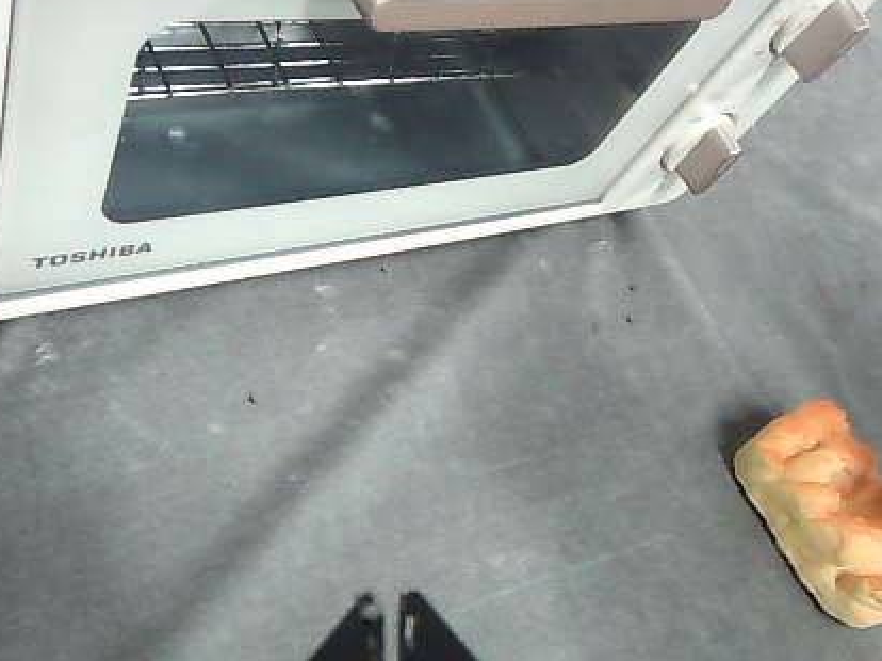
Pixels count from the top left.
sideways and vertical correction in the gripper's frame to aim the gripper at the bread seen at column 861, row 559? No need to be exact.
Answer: Right by 21 cm and down by 15 cm
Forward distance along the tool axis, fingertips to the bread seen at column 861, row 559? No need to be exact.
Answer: About 26 cm
